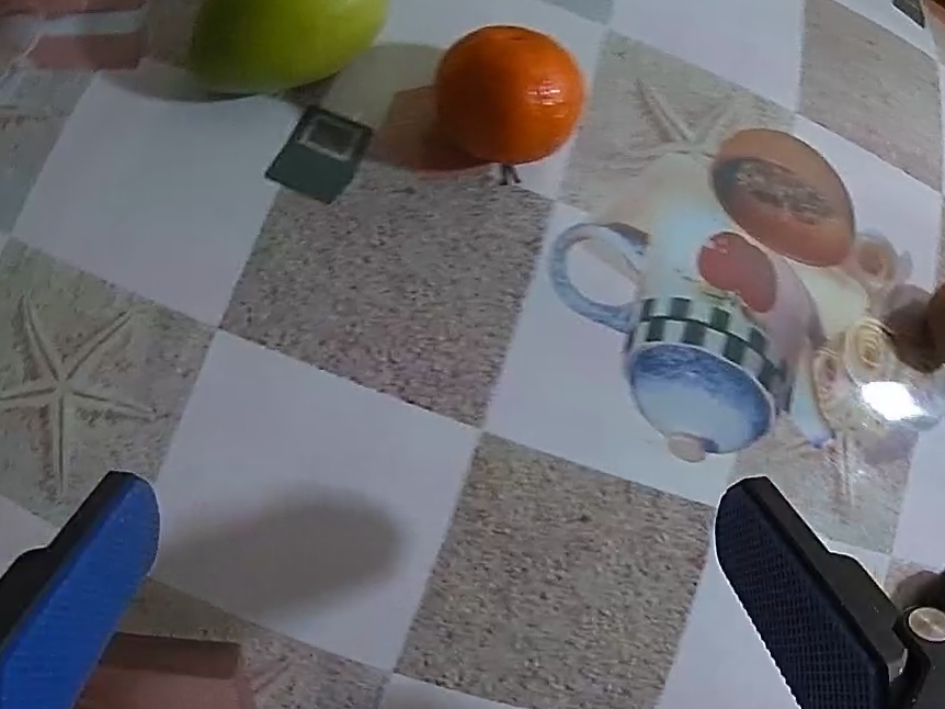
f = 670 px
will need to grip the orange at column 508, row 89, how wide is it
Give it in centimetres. 3.5 centimeters.
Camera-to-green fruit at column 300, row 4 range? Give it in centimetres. 14.5 centimeters.
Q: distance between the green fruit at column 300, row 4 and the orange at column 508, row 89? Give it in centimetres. 5.2 centimeters.
